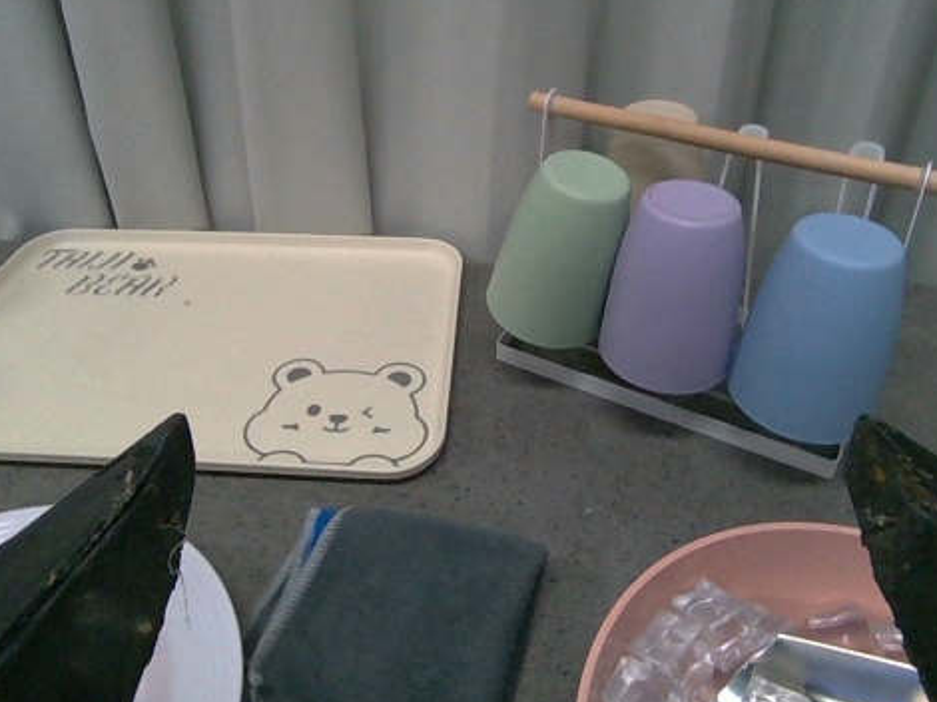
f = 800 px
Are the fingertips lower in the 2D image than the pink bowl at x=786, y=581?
No.

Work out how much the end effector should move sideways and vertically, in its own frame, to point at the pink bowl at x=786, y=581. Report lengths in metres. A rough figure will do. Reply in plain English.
The sideways and vertical offset from the gripper's axis to the pink bowl at x=786, y=581 is 0.13 m to the right and 0.21 m down.

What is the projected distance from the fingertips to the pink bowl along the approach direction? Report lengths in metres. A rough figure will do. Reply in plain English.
The forward offset of the pink bowl from the gripper's fingertips along the gripper's pointing direction is 0.14 m.

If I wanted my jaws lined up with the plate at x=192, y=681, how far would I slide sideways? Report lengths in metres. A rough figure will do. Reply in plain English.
With respect to the gripper tips, the lateral displacement of the plate at x=192, y=681 is 0.12 m to the left.

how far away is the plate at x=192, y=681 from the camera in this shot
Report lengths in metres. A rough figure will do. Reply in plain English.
Seen from the camera, the plate at x=192, y=681 lies at a depth of 0.34 m.

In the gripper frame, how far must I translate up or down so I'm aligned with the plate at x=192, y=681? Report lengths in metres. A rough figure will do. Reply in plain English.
In end-effector coordinates, the vertical delta from the gripper's pointing axis to the plate at x=192, y=681 is 0.26 m down.

